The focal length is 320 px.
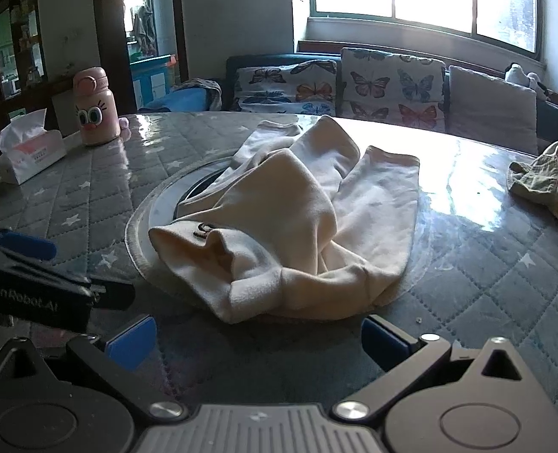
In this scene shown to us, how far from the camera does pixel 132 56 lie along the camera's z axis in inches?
123.43

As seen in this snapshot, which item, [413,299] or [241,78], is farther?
[241,78]

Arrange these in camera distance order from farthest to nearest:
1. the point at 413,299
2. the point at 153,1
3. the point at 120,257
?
the point at 153,1
the point at 120,257
the point at 413,299

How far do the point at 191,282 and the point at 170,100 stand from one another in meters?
1.470

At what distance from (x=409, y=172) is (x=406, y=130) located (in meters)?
0.222

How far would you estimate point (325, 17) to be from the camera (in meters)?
2.120

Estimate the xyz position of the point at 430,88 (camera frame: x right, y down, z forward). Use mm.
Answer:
(843, -760, 1486)

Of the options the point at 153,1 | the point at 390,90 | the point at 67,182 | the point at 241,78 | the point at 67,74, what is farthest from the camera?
the point at 153,1

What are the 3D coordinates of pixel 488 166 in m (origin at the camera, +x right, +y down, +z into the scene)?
(0.335, -0.098, 0.420)

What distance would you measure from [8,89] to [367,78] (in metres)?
4.564

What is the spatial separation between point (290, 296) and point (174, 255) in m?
0.096

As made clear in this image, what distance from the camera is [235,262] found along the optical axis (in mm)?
211

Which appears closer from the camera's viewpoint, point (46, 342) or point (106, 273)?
point (46, 342)

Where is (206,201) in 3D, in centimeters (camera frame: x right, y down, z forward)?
(-6.6, -2.3, 28.6)

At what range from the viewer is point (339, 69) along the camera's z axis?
1.631 meters

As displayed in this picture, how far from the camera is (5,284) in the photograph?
0.309ft

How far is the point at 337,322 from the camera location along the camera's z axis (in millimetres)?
196

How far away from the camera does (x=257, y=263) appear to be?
219mm

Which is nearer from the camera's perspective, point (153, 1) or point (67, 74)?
point (67, 74)

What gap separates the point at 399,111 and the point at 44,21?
125.55 inches

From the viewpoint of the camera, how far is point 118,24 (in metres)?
2.030

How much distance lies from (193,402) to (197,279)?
0.084 meters

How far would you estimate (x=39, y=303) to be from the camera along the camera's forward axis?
104 mm
